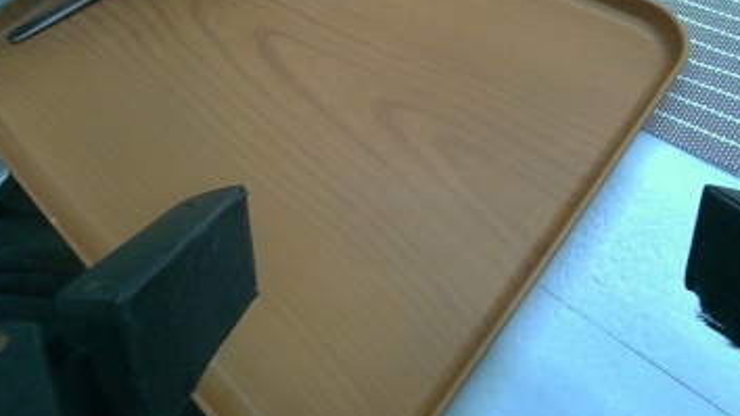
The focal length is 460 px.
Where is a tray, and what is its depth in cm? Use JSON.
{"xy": [350, 134], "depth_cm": 22.3}
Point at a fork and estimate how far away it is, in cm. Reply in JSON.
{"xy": [86, 3], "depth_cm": 30.4}
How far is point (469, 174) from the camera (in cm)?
20.4
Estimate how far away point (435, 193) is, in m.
0.20
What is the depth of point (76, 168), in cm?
23.7
